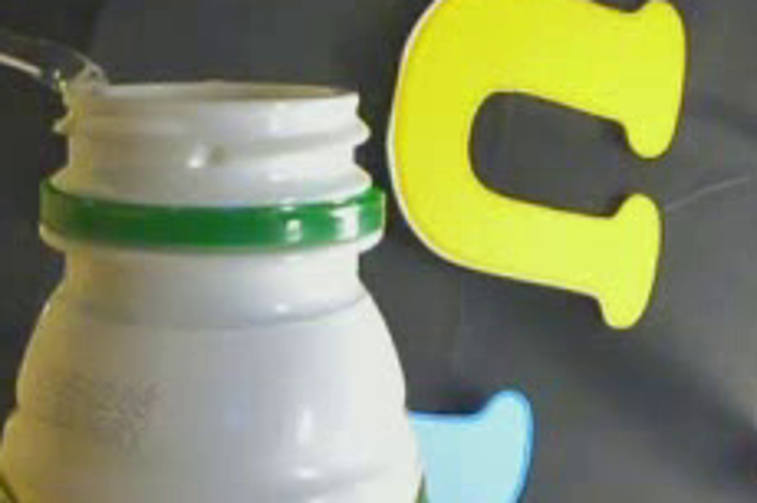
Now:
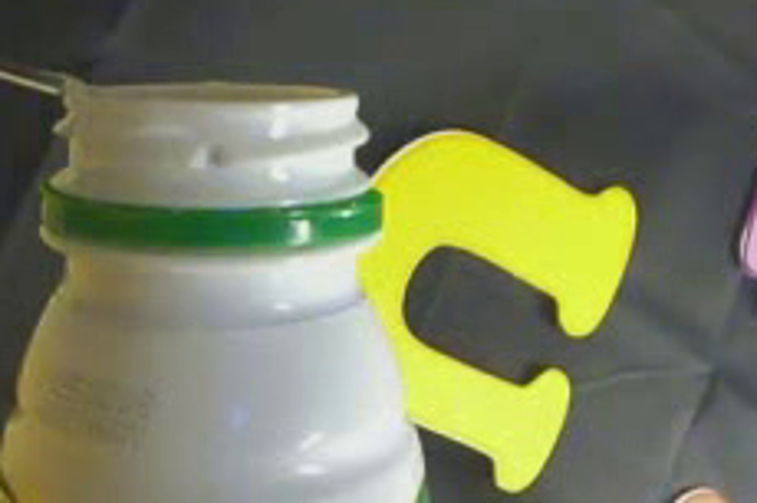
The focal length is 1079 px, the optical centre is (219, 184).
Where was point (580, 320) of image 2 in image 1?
[651, 140]
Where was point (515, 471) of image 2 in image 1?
[621, 306]
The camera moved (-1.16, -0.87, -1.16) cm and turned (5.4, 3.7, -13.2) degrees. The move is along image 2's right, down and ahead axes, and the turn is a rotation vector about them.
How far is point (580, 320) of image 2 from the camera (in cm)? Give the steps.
Match in image 1: (651, 140)
Lens distortion: too large to triangulate
Depth by eye ~ 93.3 cm
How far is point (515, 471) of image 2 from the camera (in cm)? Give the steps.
Match in image 1: (621, 306)
Lens distortion: too large to triangulate
Depth by eye ~ 89.8 cm
